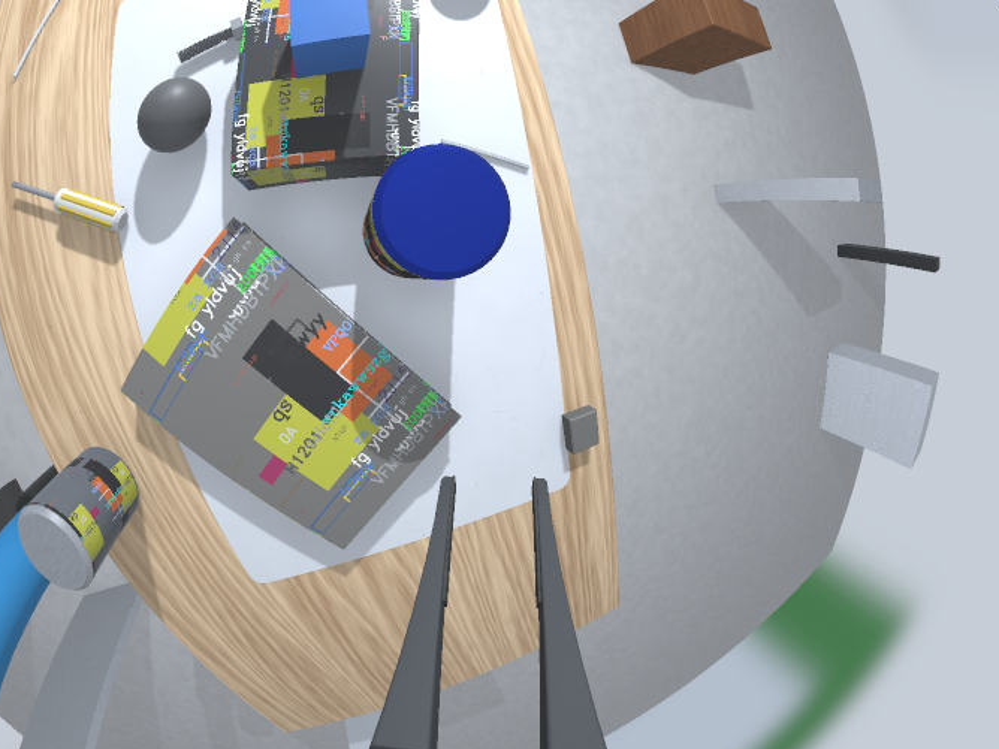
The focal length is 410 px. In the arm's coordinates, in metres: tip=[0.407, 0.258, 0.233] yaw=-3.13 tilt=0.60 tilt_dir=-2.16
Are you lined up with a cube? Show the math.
Cube: pixel (328, 35)
Going straight down, the gripper lands at: (389, 339)
Error right in the picture ~ -0.049 m
Error up in the picture ~ 0.193 m
Picture right, in the arm's axes = (cos(yaw), sin(yaw)) = (cos(-3.13), sin(-3.13)) = (-1.000, -0.012)
Picture up, in the arm's axes = (-sin(yaw), cos(yaw)) = (0.012, -1.000)
Move = error right * picture right + error up * picture up = -0.049 * (-1.000, -0.012) + 0.193 * (0.012, -1.000) = (0.051, -0.192) m
Goal = tip + move = (0.407, 0.258) + (0.051, -0.192) = (0.458, 0.066) m
Length of the move = sqrt(0.051**2 + (-0.192)**2) = 0.199 m
Lined up (within 0.02 m)? 0.199 >= 0.02, so no
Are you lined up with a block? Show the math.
Block: pixel (581, 429)
Going straight down, the gripper lands at: (389, 339)
Error right in the picture ~ 0.170 m
Error up in the picture ~ -0.091 m
Picture right, in the arm's axes = (cos(yaw), sin(yaw)) = (cos(-3.13), sin(-3.13)) = (-1.000, -0.012)
Picture up, in the arm's axes = (-sin(yaw), cos(yaw)) = (0.012, -1.000)
Move = error right * picture right + error up * picture up = 0.170 * (-1.000, -0.012) + (-0.091) * (0.012, -1.000) = (-0.171, 0.089) m
Goal = tip + move = (0.407, 0.258) + (-0.171, 0.089) = (0.236, 0.347) m
Length of the move = sqrt((-0.171)**2 + 0.089**2) = 0.193 m
Lined up (within 0.02 m)? 0.193 >= 0.02, so no
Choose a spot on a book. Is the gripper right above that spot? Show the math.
Book: pixel (284, 389)
Going straight down, the gripper lands at: (389, 339)
Error right in the picture ~ -0.081 m
Error up in the picture ~ -0.024 m
Picture right, in the arm's axes = (cos(yaw), sin(yaw)) = (cos(-3.13), sin(-3.13)) = (-1.000, -0.012)
Picture up, in the arm's axes = (-sin(yaw), cos(yaw)) = (0.012, -1.000)
Move = error right * picture right + error up * picture up = -0.081 * (-1.000, -0.012) + (-0.024) * (0.012, -1.000) = (0.081, 0.025) m
Goal = tip + move = (0.407, 0.258) + (0.081, 0.025) = (0.488, 0.283) m
Length of the move = sqrt(0.081**2 + 0.025**2) = 0.085 m
Lined up (within 0.02 m)? 0.085 >= 0.02, so no
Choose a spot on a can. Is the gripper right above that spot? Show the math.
Can: pixel (437, 214)
Going straight down, the gripper lands at: (389, 339)
Error right in the picture ~ 0.014 m
Error up in the picture ~ 0.081 m
Picture right, in the arm's axes = (cos(yaw), sin(yaw)) = (cos(-3.13), sin(-3.13)) = (-1.000, -0.012)
Picture up, in the arm's axes = (-sin(yaw), cos(yaw)) = (0.012, -1.000)
Move = error right * picture right + error up * picture up = 0.014 * (-1.000, -0.012) + 0.081 * (0.012, -1.000) = (-0.013, -0.081) m
Goal = tip + move = (0.407, 0.258) + (-0.013, -0.081) = (0.394, 0.177) m
Length of the move = sqrt((-0.013)**2 + (-0.081)**2) = 0.082 m
Lined up (within 0.02 m)? 0.082 >= 0.02, so no
